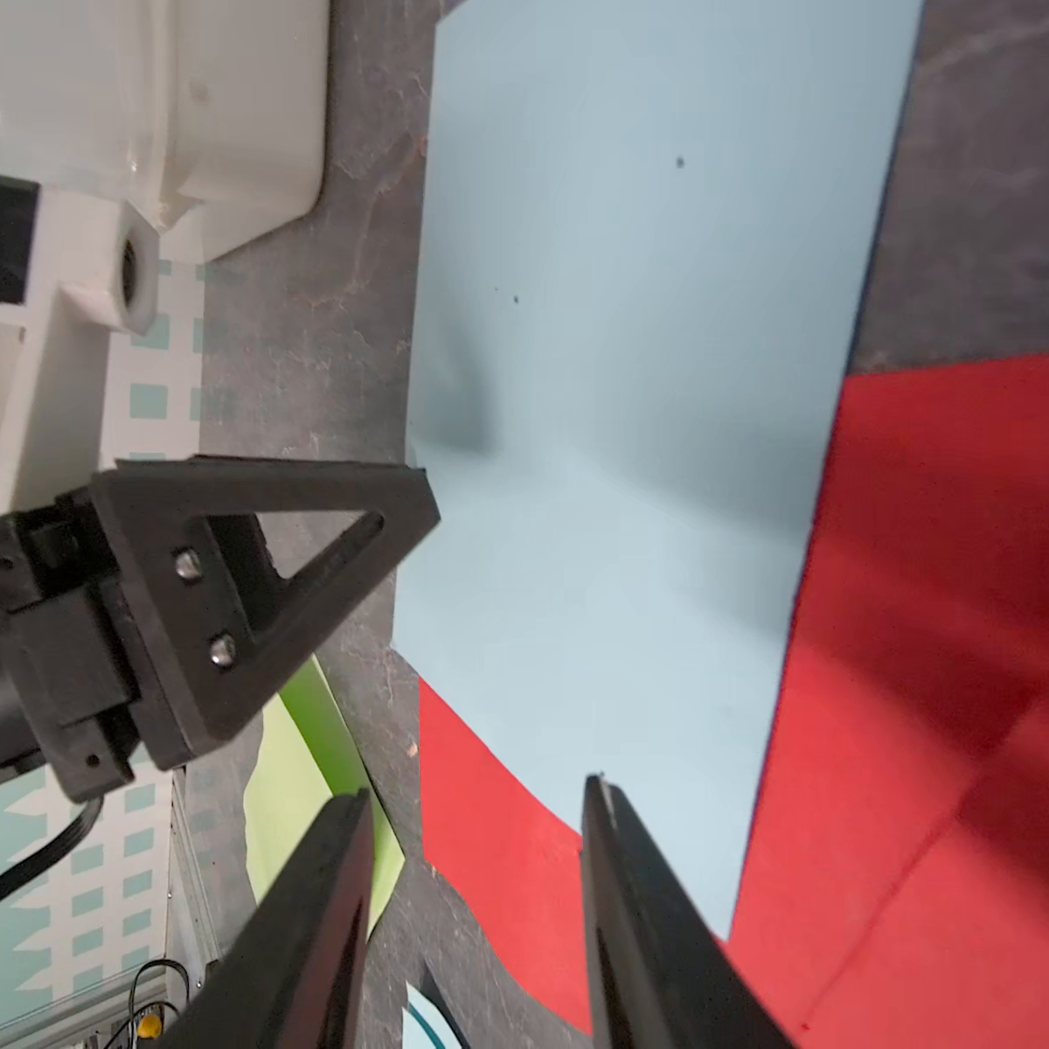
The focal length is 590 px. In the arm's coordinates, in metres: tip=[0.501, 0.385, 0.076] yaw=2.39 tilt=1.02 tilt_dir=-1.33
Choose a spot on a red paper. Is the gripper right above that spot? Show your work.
Red paper: pixel (1002, 635)
Where the gripper would land: (683, 757)
Error right in the image: about 0.054 m
Error up in the image: about 0.033 m
Image right, in the arm's axes = (cos(yaw), sin(yaw)) = (cos(2.39), sin(2.39)) = (-0.731, 0.683)
Image up, in the arm's axes = (-sin(yaw), cos(yaw)) = (-0.683, -0.731)
Move = error right * image right + error up * image up = 0.054 * (-0.731, 0.683) + 0.033 * (-0.683, -0.731) = (-0.062, 0.013) m
Goal = tip + move = (0.501, 0.385) + (-0.062, 0.013) = (0.439, 0.398) m
Distance to move = sqrt((-0.062)^2 + 0.013^2) = 0.063 m
Lined up (within 0.02 m)? 0.063 >= 0.02, so no
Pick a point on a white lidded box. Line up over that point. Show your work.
White lidded box: pixel (187, 108)
Where the gripper would land: (683, 757)
Error right in the image: about -0.174 m
Error up in the image: about 0.200 m
Image right, in the arm's axes = (cos(yaw), sin(yaw)) = (cos(2.39), sin(2.39)) = (-0.731, 0.683)
Image up, in the arm's axes = (-sin(yaw), cos(yaw)) = (-0.683, -0.731)
Move = error right * image right + error up * image up = -0.174 * (-0.731, 0.683) + 0.200 * (-0.683, -0.731) = (-0.009, -0.265) m
Goal = tip + move = (0.501, 0.385) + (-0.009, -0.265) = (0.492, 0.120) m
Distance to move = sqrt((-0.009)^2 + (-0.265)^2) = 0.265 m
Lined up before moving (within 0.02 m)? 0.265 >= 0.02, so no
